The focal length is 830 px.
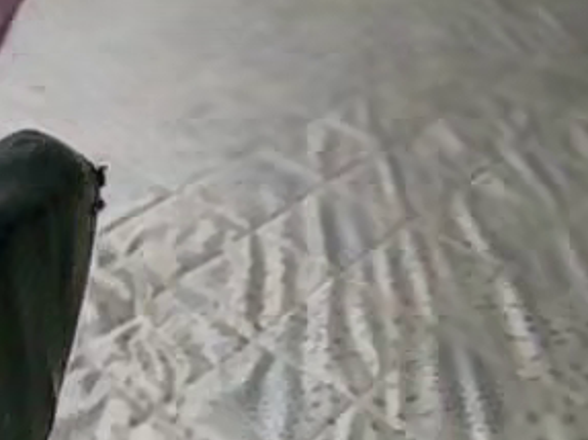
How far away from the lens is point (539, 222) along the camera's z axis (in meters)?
0.743

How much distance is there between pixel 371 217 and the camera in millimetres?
752

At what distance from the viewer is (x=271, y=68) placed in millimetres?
985

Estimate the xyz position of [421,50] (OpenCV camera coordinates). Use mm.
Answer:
(157, -210, 1020)

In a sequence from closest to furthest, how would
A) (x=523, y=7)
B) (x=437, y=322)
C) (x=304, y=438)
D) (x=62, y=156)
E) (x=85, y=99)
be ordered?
(x=62, y=156) < (x=304, y=438) < (x=437, y=322) < (x=85, y=99) < (x=523, y=7)

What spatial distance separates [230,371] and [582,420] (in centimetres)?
24.3

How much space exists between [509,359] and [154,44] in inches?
25.00

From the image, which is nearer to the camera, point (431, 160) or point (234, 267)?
point (234, 267)

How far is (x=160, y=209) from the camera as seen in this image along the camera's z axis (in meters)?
0.766

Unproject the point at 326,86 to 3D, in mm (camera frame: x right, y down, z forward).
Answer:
(37, -152, 946)

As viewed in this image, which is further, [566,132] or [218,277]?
[566,132]

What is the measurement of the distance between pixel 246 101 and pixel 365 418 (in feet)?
1.471

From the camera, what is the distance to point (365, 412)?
22.82 inches

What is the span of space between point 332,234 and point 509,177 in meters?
0.192

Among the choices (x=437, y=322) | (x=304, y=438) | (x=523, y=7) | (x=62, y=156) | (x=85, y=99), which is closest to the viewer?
(x=62, y=156)

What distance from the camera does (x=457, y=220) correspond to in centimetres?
74.7

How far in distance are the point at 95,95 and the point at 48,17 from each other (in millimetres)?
246

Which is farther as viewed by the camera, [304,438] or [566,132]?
[566,132]

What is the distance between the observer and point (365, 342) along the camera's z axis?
63.0cm

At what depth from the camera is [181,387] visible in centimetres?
60.1

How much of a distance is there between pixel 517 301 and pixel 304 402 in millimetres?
193

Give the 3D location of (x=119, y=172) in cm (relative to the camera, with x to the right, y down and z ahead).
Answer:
(-16.9, -4.6, 81.6)

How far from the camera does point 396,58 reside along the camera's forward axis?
100.0 cm
